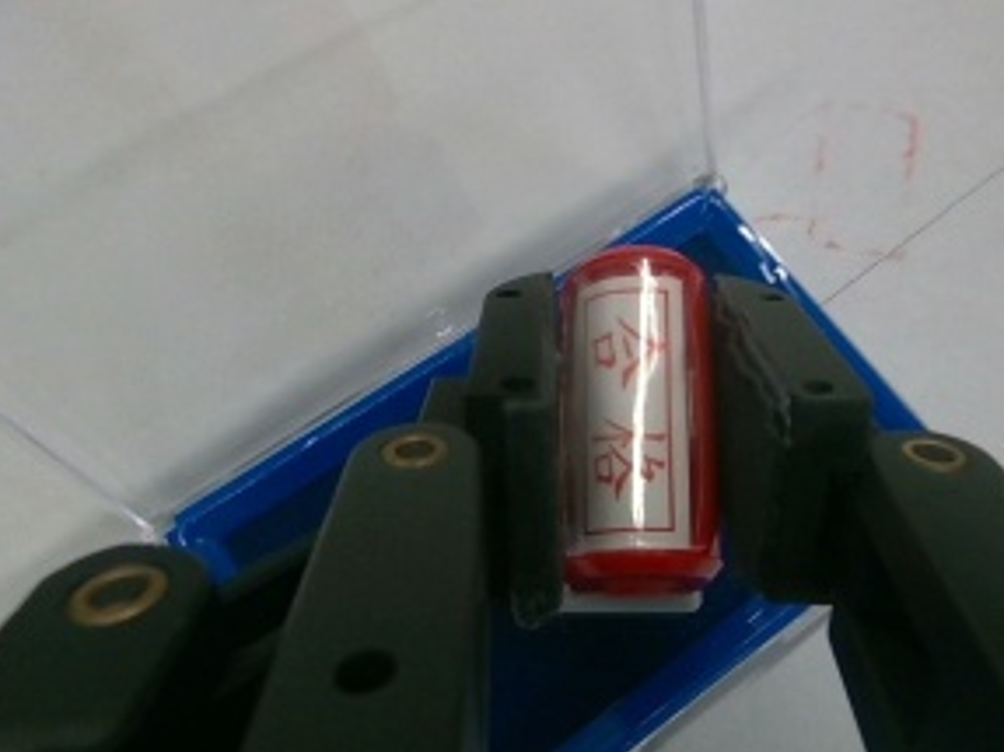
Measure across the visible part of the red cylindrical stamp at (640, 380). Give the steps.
Physical span ~ 4.7 cm
Opposite edges: (640, 246), (640, 599)
Apparent span = 599 - 246 = 353 px
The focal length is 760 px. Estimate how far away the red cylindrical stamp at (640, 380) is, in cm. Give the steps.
Depth = focal length * physical span / apparent span = 760 * 4.7 / 353 = 10.1 cm
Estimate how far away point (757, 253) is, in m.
0.161
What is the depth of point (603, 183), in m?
0.186
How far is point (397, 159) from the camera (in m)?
0.186
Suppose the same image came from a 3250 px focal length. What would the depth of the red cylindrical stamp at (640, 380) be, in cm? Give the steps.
Depth = focal length * physical span / apparent span = 3250 * 4.7 / 353 = 43.3 cm
